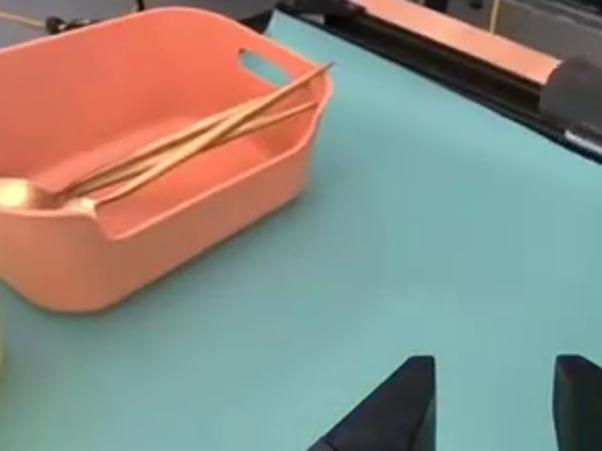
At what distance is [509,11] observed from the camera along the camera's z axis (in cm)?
303.8

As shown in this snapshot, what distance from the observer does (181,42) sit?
46.7cm

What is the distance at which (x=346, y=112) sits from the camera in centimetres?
52.8

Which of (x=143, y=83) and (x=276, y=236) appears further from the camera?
(x=143, y=83)

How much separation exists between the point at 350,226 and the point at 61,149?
0.596 feet

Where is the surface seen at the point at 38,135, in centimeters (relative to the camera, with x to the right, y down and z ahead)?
(-15.0, -5.2, 43.2)

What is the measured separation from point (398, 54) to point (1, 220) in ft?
1.286

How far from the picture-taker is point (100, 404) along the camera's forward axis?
0.321m

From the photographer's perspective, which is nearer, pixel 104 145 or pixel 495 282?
pixel 495 282

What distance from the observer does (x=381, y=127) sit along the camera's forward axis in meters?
0.514

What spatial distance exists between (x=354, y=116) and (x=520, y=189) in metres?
0.141

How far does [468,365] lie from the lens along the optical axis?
1.110 ft

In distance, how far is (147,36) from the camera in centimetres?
45.6

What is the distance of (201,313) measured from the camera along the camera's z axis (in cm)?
36.4

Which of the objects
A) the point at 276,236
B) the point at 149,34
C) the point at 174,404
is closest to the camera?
the point at 174,404

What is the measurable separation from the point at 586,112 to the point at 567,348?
0.178m

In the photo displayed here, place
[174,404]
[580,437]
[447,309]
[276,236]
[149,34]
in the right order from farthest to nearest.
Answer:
1. [149,34]
2. [276,236]
3. [447,309]
4. [174,404]
5. [580,437]

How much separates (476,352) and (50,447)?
20.4cm

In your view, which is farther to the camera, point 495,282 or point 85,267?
point 495,282

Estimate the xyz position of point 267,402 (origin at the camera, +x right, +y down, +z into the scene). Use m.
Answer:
(-0.015, 0.084, 0.321)

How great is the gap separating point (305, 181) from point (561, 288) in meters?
0.183

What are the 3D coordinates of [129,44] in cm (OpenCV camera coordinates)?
(-10.3, -11.2, 45.1)

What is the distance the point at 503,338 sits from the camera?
1.156 ft
